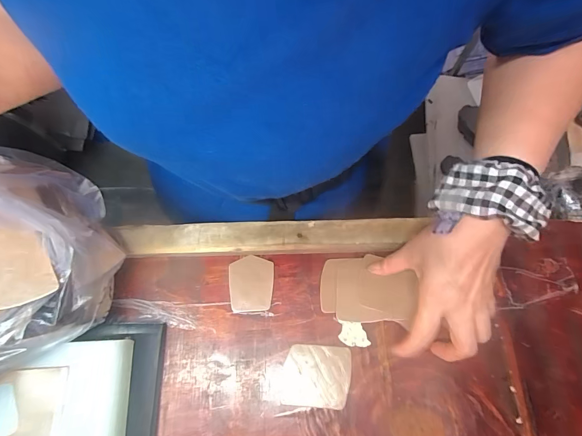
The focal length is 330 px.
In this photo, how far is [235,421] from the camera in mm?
329

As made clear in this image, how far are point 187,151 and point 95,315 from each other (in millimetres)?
202

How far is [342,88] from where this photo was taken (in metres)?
0.190

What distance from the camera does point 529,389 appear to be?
332 mm

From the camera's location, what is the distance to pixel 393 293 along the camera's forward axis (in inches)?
13.58

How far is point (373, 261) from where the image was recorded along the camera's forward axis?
14.27 inches

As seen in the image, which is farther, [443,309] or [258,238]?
[258,238]

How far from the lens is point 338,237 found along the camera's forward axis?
361 millimetres

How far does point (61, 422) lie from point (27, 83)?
0.954 feet

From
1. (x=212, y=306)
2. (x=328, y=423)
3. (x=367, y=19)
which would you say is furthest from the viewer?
(x=212, y=306)

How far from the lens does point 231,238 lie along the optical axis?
365 millimetres

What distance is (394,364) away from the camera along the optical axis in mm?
340

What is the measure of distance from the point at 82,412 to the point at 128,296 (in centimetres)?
11.2

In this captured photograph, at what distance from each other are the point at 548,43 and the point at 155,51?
291 mm

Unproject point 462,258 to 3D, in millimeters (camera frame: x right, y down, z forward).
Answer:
(146, 35, 284)

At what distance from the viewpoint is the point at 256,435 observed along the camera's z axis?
0.325m

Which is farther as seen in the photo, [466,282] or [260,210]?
[260,210]

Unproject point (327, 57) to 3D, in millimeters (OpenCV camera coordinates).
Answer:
(19, -86, 178)

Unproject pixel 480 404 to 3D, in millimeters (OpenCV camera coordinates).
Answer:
(188, 185, 330)

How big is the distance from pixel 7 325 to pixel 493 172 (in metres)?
0.409

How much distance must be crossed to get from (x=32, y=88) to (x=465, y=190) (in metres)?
0.373

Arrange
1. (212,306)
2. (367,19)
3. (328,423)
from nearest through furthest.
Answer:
(367,19) < (328,423) < (212,306)
